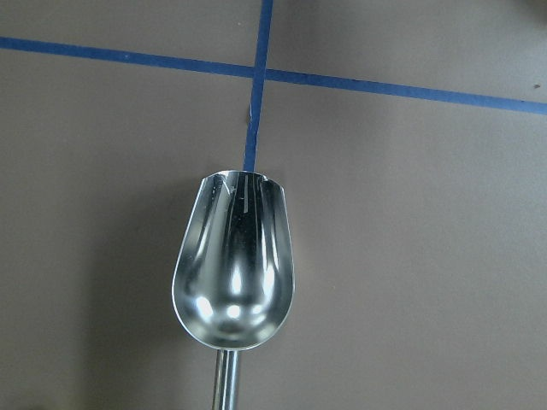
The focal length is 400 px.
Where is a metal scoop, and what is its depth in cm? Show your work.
Pixel: (234, 277)
Edges: (173, 290), (293, 290)
Apparent size = 293 - 173 = 120 px
Actual size ~ 9.7 cm
Depth = focal length * actual size / apparent size = 400 * 9.7 / 120 = 32.3 cm
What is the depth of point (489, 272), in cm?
36.8
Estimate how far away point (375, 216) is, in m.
0.362
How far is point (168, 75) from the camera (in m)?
0.351
